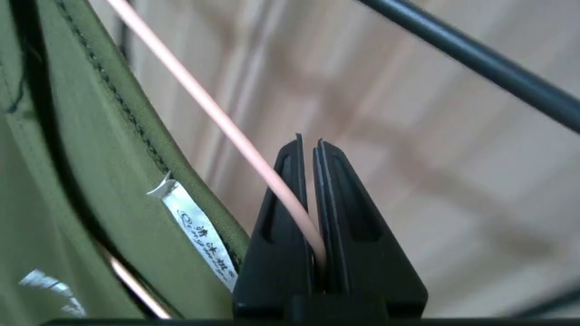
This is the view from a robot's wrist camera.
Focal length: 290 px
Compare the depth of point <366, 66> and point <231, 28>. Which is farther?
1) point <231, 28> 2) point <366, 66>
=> 1)
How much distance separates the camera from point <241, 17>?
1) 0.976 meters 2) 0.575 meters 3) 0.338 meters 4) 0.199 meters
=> 2)
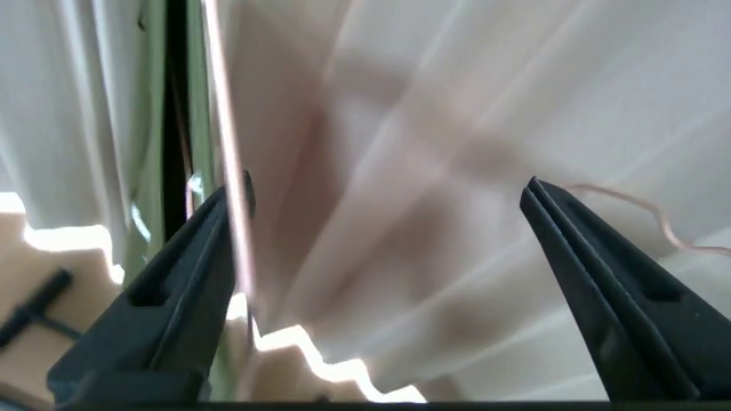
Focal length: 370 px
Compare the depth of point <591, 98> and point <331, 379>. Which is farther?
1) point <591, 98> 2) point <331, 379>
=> 2)
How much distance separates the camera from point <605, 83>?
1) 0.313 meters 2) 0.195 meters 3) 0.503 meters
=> 1)
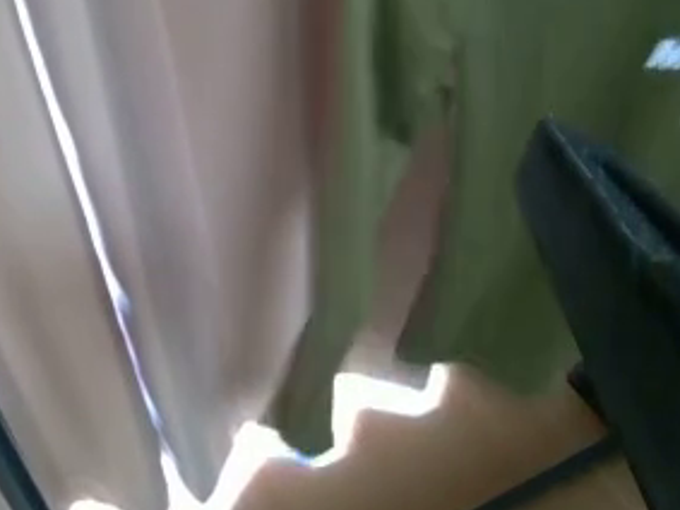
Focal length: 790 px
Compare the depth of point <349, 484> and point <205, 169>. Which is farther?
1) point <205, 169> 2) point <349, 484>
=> 2)
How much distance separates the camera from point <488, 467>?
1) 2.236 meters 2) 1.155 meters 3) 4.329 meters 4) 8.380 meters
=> 2)
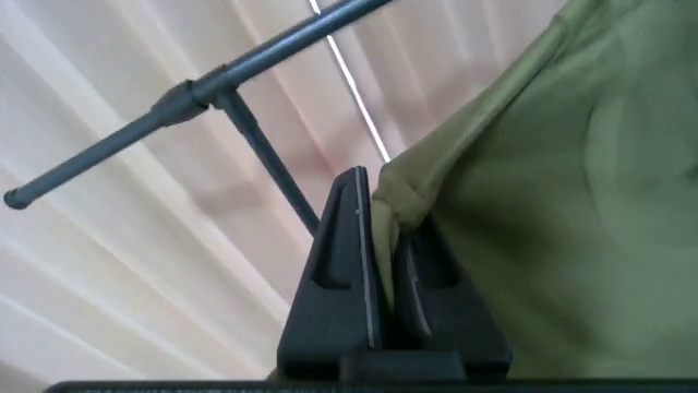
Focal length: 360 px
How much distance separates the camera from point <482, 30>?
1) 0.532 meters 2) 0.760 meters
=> 1)
